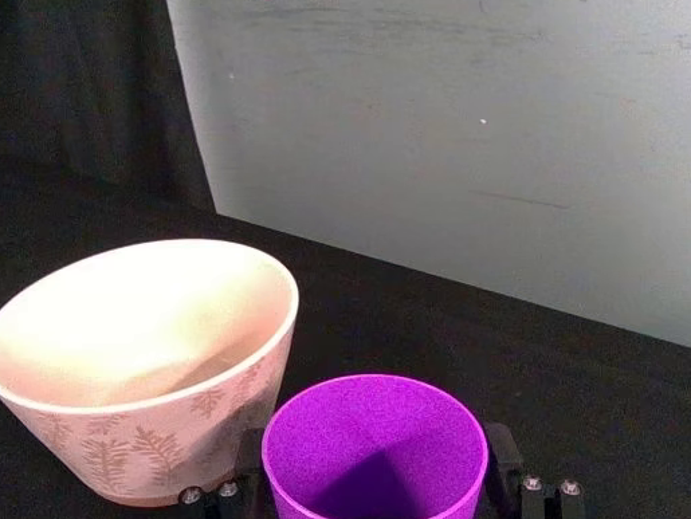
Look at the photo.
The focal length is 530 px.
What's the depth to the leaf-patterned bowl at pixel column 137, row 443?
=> 188 mm
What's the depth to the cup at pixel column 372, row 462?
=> 166 mm
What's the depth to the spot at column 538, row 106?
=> 586 mm
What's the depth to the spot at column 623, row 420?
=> 276 mm
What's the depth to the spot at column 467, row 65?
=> 610 mm
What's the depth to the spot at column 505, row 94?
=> 601 mm
